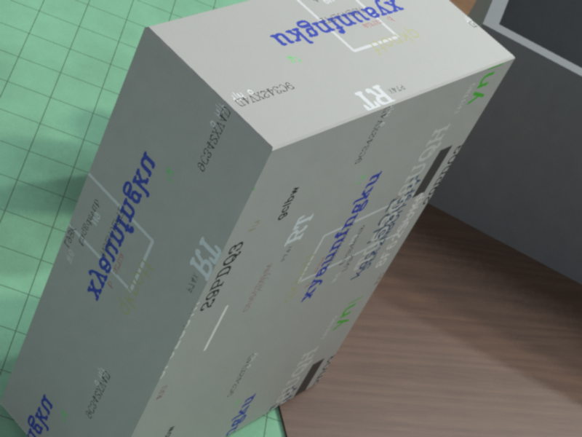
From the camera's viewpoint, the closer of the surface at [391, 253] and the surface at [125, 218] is the surface at [125, 218].
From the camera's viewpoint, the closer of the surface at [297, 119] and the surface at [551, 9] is the surface at [297, 119].
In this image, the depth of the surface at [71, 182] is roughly 71.7 cm.
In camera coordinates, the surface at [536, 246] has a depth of 81.2 cm.
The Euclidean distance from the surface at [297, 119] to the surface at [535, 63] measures 31.7 cm.
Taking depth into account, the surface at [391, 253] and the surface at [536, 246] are 22.1 cm apart.
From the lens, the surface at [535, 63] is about 74.7 cm away.
